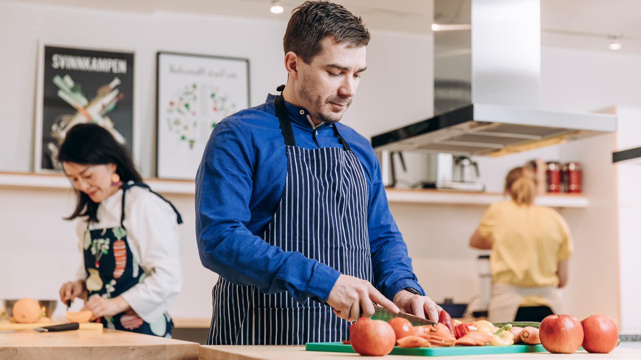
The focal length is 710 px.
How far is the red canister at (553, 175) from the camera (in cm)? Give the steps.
Edge pixels: (553, 161), (553, 192)
Physical size ≈ 20.5 cm
Size in pixels = 192 - 161 = 31 px
Distance = focal length × physical size / size in pixels = 710 × 20.5 / 31 = 469.5 cm
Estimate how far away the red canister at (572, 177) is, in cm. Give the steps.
Edge pixels: (572, 161), (572, 193)
Physical size ≈ 20.7 cm
Size in pixels = 193 - 161 = 32 px
Distance = focal length × physical size / size in pixels = 710 × 20.7 / 32 = 459.3 cm
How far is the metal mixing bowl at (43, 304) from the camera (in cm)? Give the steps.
Edge pixels: (3, 306), (56, 307)
Physical size ≈ 18.4 cm
Size in pixels = √((56 - 3)² + (307 - 306)²) = 53 px
Distance = focal length × physical size / size in pixels = 710 × 18.4 / 53 = 246.5 cm
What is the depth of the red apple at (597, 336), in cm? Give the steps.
Edge pixels: (599, 314), (599, 353)
Physical size ≈ 6.6 cm
Size in pixels = 353 - 314 = 39 px
Distance = focal length × physical size / size in pixels = 710 × 6.6 / 39 = 120.2 cm
